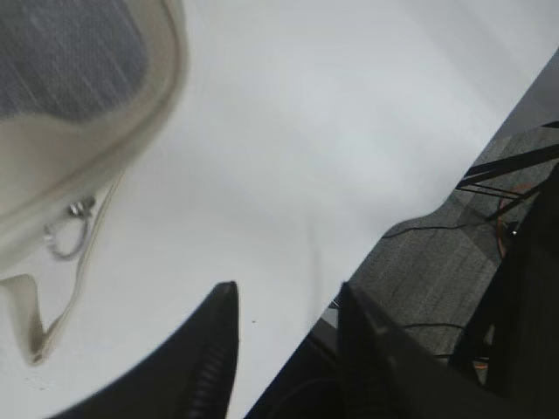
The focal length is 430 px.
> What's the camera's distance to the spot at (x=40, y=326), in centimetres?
25.6 centimetres
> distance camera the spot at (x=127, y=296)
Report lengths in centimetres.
27.4 centimetres
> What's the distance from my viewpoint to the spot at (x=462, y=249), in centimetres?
127.4 centimetres
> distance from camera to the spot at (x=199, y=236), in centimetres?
29.2 centimetres
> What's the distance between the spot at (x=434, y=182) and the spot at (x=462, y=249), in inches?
39.8 inches
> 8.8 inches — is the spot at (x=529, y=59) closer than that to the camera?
no
